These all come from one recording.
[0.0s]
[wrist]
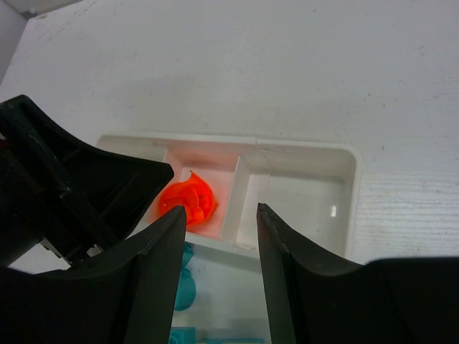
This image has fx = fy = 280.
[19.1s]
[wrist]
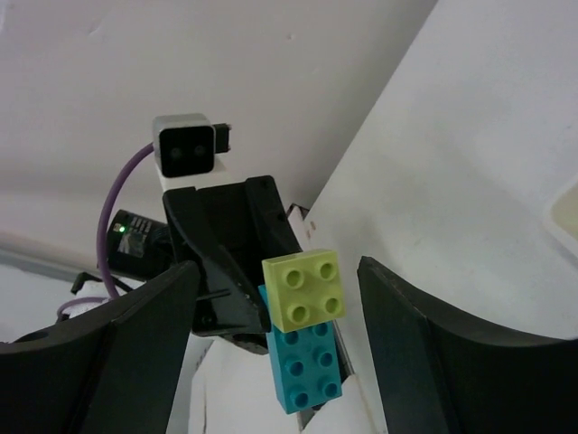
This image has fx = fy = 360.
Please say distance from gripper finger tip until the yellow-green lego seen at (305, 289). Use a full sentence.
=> The yellow-green lego seen at (305, 289) is located 1.9 centimeters from the end effector's fingertips.
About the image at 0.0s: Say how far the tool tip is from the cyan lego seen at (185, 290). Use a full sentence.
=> The distance from the fingertips to the cyan lego seen at (185, 290) is 15.9 centimeters.
